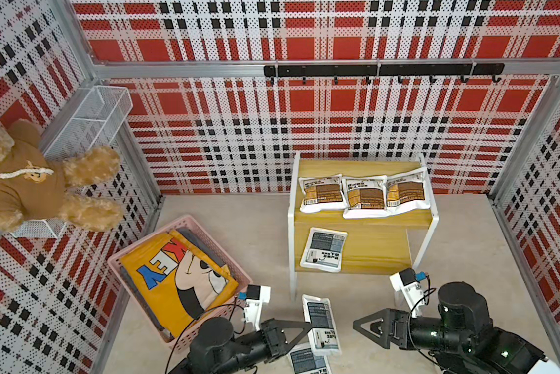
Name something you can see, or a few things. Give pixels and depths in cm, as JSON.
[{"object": "yellow printed cloth", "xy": [181, 281], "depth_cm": 94.9}, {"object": "black hook rail", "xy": [366, 70], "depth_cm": 91.4}]
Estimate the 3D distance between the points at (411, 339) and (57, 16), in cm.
100.3
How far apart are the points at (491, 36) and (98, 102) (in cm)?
97.9
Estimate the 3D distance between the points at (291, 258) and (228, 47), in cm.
54.4
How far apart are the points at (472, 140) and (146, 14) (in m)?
0.950
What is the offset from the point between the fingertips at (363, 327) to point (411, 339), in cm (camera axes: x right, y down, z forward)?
7.4, 0.0, -7.6
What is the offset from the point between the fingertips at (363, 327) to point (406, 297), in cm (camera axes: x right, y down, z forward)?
7.3, -6.8, -4.7
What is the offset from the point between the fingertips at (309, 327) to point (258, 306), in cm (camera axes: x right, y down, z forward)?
-10.0, -4.6, -2.3
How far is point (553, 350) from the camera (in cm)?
91.7
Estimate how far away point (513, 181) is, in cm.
118.4
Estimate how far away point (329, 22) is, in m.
0.849
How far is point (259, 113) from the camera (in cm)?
105.0
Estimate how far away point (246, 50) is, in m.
0.900
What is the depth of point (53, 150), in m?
0.738
